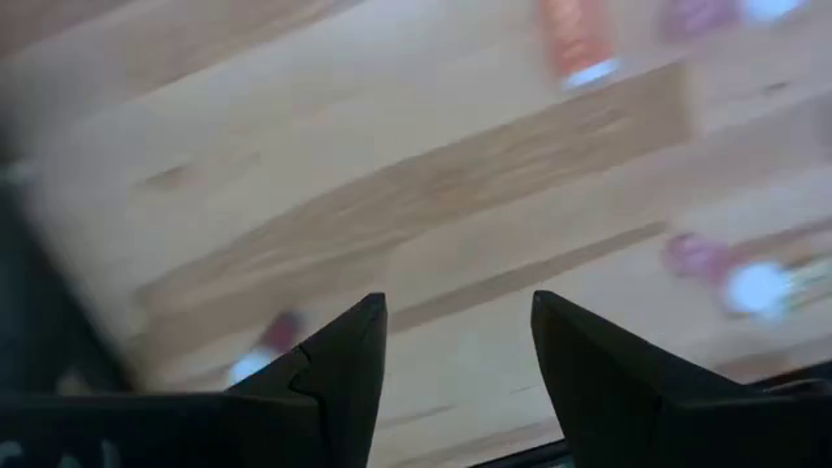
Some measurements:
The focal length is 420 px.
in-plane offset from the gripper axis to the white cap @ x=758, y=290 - right 22 cm; down 7 cm
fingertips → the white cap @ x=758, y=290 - 27 cm
